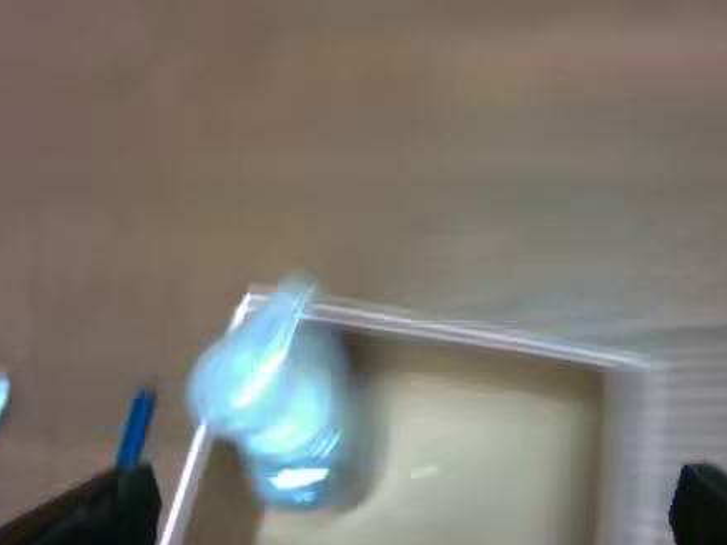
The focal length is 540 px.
Relative to the jaws, the side-to-side position of the bottle at column 268, row 396 is 4.6 cm left.
The gripper's remaining advance to be level with the bottle at column 268, row 396 is 7.7 cm.
